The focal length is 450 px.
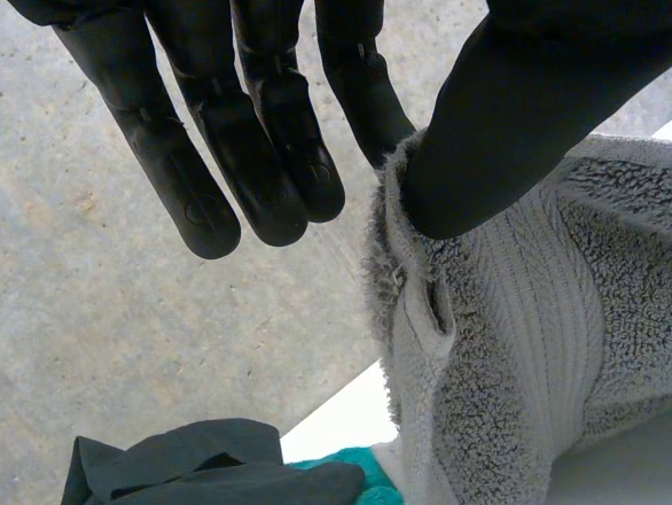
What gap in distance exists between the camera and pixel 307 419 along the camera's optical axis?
0.627 metres

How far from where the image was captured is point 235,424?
17.62 inches

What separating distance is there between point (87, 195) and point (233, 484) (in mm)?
442

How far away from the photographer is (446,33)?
709 mm

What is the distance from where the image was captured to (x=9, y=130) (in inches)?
22.24

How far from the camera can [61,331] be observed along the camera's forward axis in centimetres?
57.1

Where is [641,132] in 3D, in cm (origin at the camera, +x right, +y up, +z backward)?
(53.9, 21.2, -78.9)

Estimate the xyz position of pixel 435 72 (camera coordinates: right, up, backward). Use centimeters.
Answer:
(15.5, 28.2, -70.2)

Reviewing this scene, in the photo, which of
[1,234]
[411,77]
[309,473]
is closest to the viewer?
[309,473]

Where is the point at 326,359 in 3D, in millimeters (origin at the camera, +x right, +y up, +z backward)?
(-14, -154, -648)

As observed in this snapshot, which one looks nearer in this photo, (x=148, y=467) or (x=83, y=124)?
(x=148, y=467)

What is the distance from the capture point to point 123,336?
58.8 centimetres

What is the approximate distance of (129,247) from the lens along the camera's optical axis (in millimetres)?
593

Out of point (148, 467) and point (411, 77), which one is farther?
point (411, 77)

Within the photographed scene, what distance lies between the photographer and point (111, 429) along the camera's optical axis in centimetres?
58.1

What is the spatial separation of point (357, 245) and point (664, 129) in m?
0.586

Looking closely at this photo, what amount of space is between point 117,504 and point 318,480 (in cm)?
13.1

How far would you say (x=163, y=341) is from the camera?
0.599m

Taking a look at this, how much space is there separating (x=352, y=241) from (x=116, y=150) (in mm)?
346

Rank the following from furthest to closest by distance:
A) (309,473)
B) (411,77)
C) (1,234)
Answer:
(411,77) > (1,234) > (309,473)

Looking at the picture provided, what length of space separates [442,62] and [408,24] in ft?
0.255

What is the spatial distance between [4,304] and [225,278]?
27.3 centimetres
